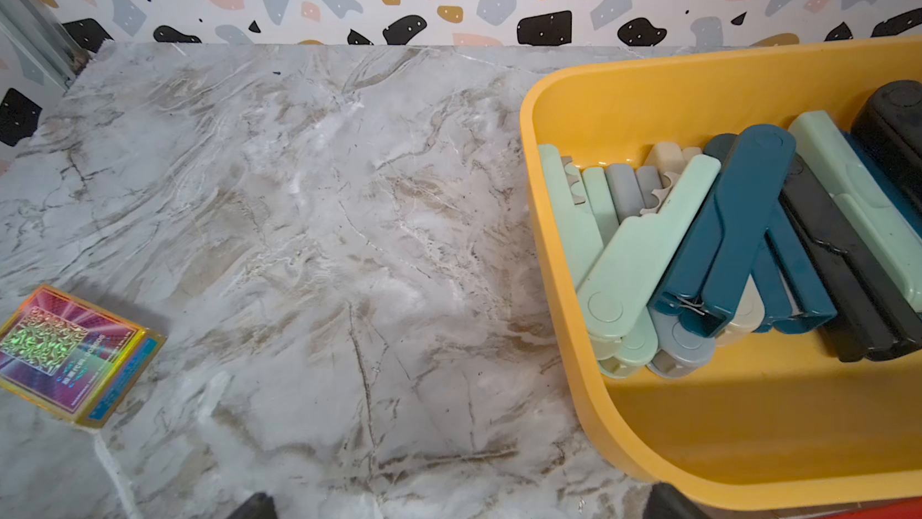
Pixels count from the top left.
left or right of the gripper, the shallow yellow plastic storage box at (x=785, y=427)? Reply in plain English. I'm going with right.
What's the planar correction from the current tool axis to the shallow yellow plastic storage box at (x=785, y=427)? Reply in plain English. Go 0.185 m right and 0.065 m down.
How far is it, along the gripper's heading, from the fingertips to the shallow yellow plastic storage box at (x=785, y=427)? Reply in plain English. 0.092 m forward.
